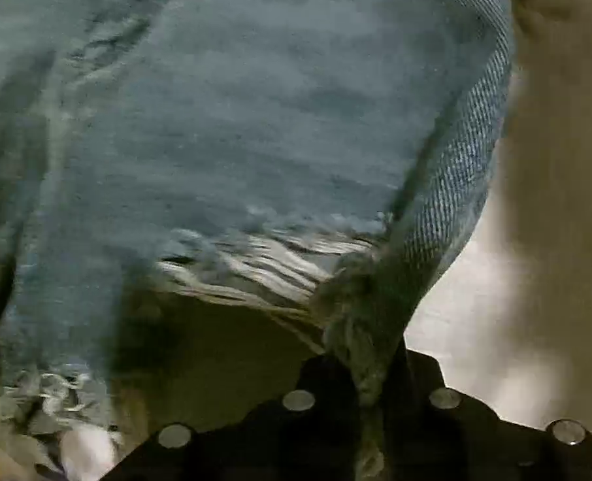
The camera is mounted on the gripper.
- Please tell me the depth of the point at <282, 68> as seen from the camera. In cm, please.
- ~17.8 centimetres.
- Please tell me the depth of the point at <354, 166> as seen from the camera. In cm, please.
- ~17.7 centimetres.
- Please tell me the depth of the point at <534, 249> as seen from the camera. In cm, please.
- ~16.6 centimetres.
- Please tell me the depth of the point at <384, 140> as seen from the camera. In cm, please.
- ~17.5 centimetres.
